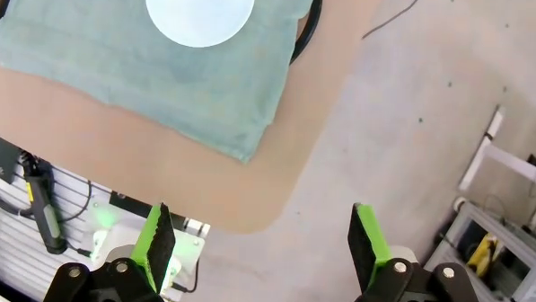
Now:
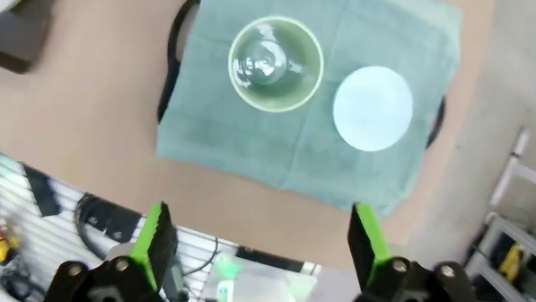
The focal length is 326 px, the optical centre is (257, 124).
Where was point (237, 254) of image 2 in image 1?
[110, 201]
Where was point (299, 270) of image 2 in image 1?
[184, 228]
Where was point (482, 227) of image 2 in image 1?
[450, 214]
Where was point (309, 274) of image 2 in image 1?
[196, 235]
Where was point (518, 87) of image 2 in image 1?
[493, 62]
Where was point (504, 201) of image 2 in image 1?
[474, 186]
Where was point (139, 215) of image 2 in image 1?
[16, 149]
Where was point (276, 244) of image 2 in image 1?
[114, 178]
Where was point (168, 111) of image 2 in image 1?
[5, 17]
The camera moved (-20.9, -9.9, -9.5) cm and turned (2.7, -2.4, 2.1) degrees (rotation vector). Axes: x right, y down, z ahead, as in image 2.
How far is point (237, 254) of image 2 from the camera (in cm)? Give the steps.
Match in image 1: (110, 201)
Lens distortion: too large to triangulate
Estimated depth: about 67.8 cm
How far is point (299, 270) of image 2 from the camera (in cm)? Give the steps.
Match in image 1: (184, 228)
Lens distortion: too large to triangulate
Estimated depth: about 68.5 cm
